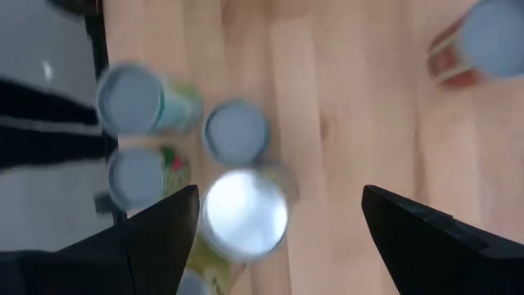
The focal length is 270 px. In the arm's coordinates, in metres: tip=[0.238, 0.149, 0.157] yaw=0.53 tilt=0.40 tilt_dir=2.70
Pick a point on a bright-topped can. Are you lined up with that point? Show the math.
Bright-topped can: at (243, 212)
Where the gripper would land: (307, 161)
Offset right in the image ≈ -0.039 m
Offset up in the image ≈ -0.029 m
Image right, in the arm's axes = (cos(yaw), sin(yaw)) = (cos(0.53), sin(0.53)) = (0.863, 0.506)
Image up, in the arm's axes = (-sin(yaw), cos(yaw)) = (-0.506, 0.863)
Move = offset right × image right + offset up × image up = -0.039 × (0.863, 0.506) + (-0.029) × (-0.506, 0.863) = (-0.019, -0.045) m
New position = tip + move = (0.238, 0.149) + (-0.019, -0.045) = (0.219, 0.104) m
Length of the move = √((-0.019)² + (-0.045)²) = 0.049 m
Lined up (within 0.02 m)? 0.049 ≥ 0.02, so no
